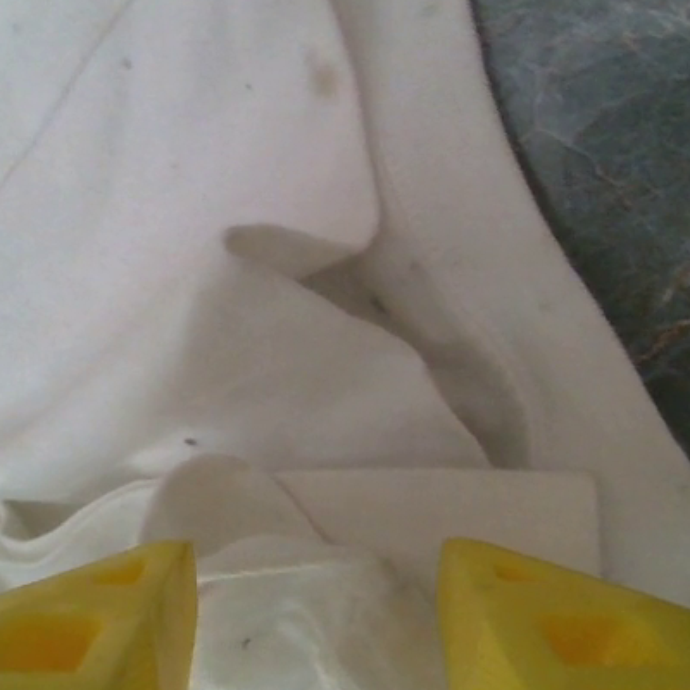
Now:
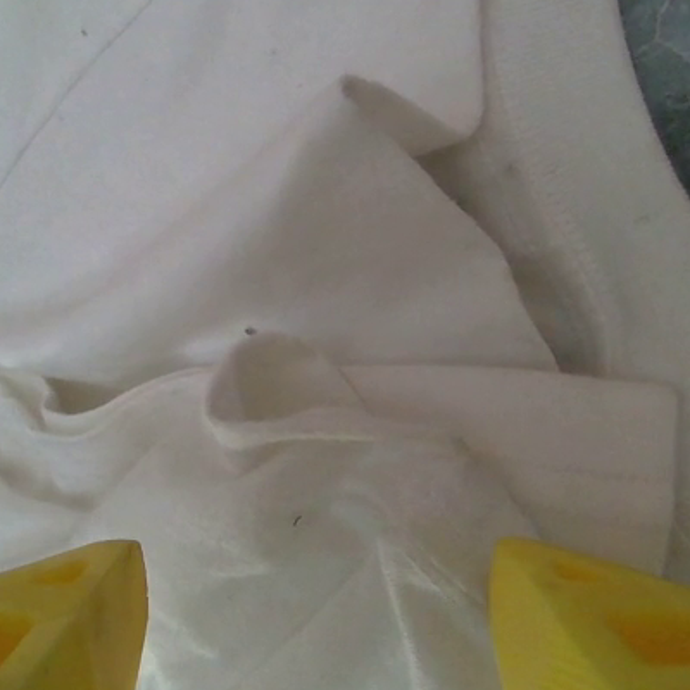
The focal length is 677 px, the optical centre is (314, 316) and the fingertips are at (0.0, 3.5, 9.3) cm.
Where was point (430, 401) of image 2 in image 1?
[364, 510]
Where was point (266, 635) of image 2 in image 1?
out of view
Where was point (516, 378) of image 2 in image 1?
[440, 479]
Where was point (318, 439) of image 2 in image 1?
[246, 576]
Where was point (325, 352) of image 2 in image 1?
[259, 464]
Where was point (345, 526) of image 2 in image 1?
[292, 643]
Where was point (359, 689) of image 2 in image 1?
out of view
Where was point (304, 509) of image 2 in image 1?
[251, 632]
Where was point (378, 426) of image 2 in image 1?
[305, 553]
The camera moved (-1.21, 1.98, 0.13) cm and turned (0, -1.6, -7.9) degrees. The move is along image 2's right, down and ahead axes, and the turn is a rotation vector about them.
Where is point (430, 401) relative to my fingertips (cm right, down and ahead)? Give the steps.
In image 1: (364, 510)
Lens distortion: small
Corrected for the turn = (364, 510) rotated by (0, 1.6, 7.9) degrees = (356, 517)
Disparity in y = 517 - 401 = 116 px
Pixels from centre = 517 - 316 = 201 px
Depth = (focal length · move down - pixels from centre · move ahead) / disparity = (677 · 1.98 - 201 · 0.13) / 116 = (1340.46 - 26.13) / 116 = 1314.33 / 116 = 11.3 cm
Right of the camera = (x - centre x) · depth / focal length = (430 - 314) · 11.3 / 677 = 1.9 cm
Down from the camera = (y - centre y) · depth / focal length = (401 - 316) · 11.3 / 677 = 1.4 cm
From the fingertips = (right, down, depth) - fingertips = (1.9, 1.4, 11.3) - (0.0, 3.5, 9.3) = (1.9, -2.1, 2.0) cm
Between the fingers? no
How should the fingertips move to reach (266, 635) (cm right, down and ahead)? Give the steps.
In image 1: out of view, so can't triangulate
Depth by eye ≈ 11.4 cm
Right of the camera = (x - centre x) · depth / focal length = (266 - 314) · 11.4 / 677 = -0.8 cm
Down from the camera = (y - centre y) · depth / focal length = (635 - 316) · 11.4 / 677 = 5.4 cm
From the fingertips = (right, down, depth) - fingertips = (-0.8, 5.4, 11.4) - (0.0, 3.5, 9.3) = (-0.8, 1.9, 2.1) cm
Between the fingers? no
